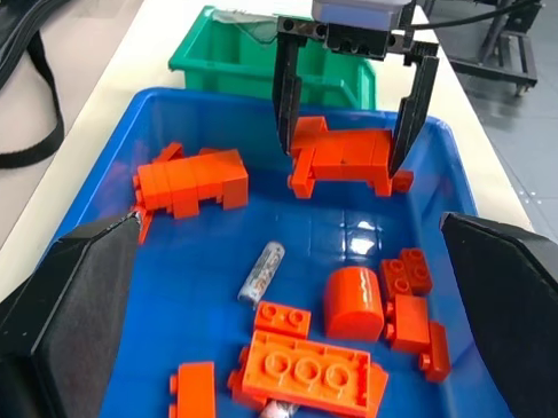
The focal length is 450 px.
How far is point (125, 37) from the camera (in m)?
0.524
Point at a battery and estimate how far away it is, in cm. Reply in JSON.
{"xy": [251, 292], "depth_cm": 26.1}
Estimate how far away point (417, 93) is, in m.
0.247
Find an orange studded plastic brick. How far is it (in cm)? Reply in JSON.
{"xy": [303, 372], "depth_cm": 22.1}
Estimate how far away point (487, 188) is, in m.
0.360
